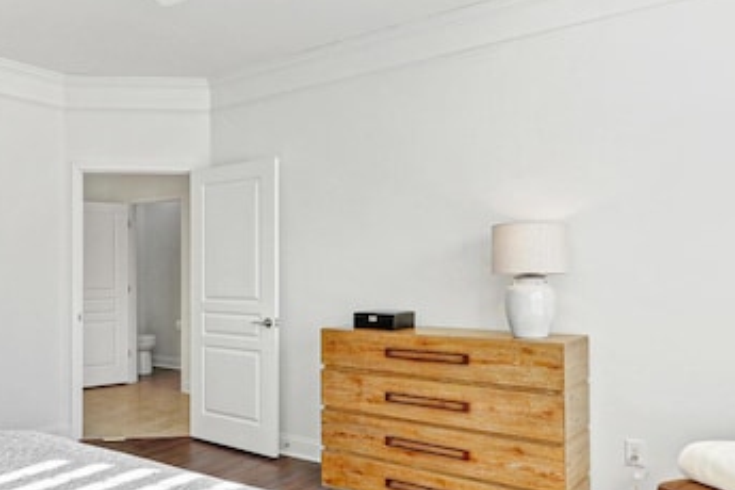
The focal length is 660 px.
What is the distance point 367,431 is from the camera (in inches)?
136

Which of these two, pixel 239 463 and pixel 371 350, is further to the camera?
pixel 239 463

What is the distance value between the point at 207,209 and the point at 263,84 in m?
0.94

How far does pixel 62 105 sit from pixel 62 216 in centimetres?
79

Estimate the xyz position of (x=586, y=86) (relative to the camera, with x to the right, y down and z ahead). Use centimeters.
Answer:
(102, -75, 352)

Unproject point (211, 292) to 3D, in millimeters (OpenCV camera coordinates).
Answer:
(-1124, 346, 4607)

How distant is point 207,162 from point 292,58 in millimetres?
990

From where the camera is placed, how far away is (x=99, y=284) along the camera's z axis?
22.2 ft

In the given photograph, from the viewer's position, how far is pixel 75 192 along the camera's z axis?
450 cm

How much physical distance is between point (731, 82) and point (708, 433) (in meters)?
1.53

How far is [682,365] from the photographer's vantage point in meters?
3.21

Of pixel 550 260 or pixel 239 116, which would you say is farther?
pixel 239 116

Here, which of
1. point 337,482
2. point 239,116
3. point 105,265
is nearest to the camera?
point 337,482

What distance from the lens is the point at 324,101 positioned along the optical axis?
4321 mm

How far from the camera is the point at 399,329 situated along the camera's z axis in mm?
3626

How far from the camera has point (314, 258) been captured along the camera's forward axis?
4316 mm

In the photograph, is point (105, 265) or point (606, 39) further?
point (105, 265)

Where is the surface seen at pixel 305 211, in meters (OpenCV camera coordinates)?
(-0.43, -0.21, 4.38)

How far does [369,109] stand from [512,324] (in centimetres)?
162

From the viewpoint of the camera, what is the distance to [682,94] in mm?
3305

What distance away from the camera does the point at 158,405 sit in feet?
19.0

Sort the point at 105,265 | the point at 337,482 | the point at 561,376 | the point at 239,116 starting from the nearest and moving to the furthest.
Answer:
the point at 561,376
the point at 337,482
the point at 239,116
the point at 105,265

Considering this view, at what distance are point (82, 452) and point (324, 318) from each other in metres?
2.52
